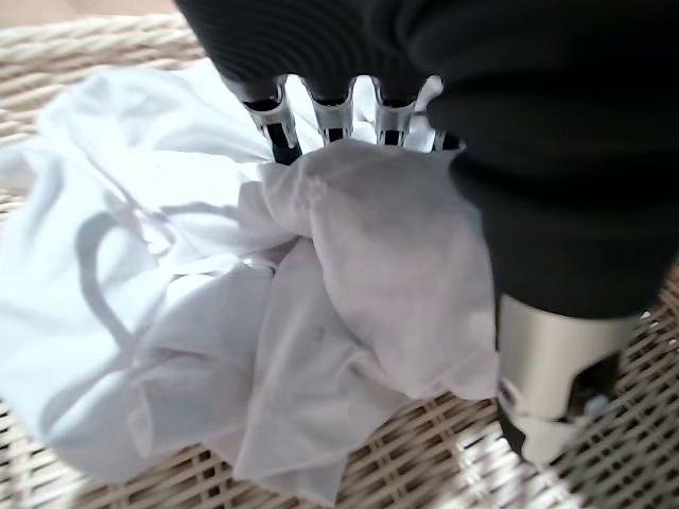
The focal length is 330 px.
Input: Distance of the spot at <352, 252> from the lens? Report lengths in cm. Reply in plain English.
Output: Seen from the camera, the spot at <352, 252> lies at a depth of 10.9 centimetres.
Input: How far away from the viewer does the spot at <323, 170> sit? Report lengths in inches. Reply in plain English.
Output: The z-distance from the camera to the spot at <323, 170> is 4.5 inches.
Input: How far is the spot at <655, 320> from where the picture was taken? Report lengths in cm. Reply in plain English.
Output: Relative to the camera, the spot at <655, 320> sits at a depth of 19.3 centimetres.
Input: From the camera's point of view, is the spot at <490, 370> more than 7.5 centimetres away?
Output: yes
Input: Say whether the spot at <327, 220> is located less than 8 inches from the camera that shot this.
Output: yes
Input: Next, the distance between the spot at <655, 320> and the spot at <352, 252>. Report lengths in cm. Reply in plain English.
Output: A straight line from the spot at <655, 320> to the spot at <352, 252> would be 19.9 centimetres long.
